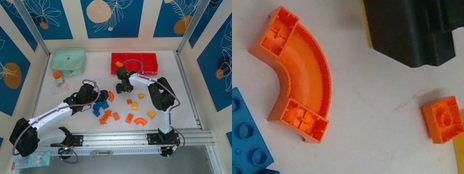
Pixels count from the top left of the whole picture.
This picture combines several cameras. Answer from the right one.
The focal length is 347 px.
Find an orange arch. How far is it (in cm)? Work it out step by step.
Position in the image: (299, 75)
Endpoints: (275, 9), (311, 141)
Apparent span = √((311 − 275)² + (141 − 9)²) = 137 px
Physical span ≈ 8.4 cm
Depth = focal length × physical span / apparent span = 347 × 8.4 / 137 = 21.3 cm
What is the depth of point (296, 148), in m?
0.22
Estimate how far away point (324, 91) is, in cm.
23.0
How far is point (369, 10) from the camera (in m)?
0.22
